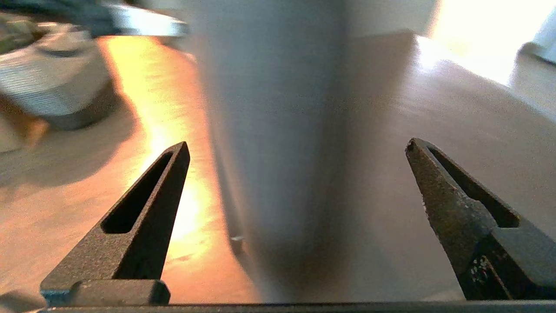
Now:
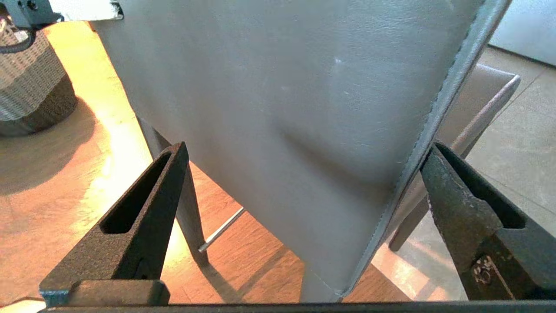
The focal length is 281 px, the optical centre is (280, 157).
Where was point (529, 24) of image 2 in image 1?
out of view
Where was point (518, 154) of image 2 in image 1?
out of view
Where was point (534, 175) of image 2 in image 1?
out of view
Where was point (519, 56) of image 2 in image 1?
out of view
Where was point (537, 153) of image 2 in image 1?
out of view
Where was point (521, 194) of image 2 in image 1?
out of view
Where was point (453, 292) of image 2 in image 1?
out of view
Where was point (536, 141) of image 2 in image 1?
out of view
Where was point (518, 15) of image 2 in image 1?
out of view
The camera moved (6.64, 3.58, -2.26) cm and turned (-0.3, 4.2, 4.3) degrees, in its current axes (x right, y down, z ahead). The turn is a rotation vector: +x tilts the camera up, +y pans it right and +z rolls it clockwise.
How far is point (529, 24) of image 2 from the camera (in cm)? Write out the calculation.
In image 1: out of view, so can't triangulate
Depth ≈ 152.4 cm
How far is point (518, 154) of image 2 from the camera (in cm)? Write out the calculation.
In image 1: out of view, so can't triangulate
Depth ≈ 108.7 cm
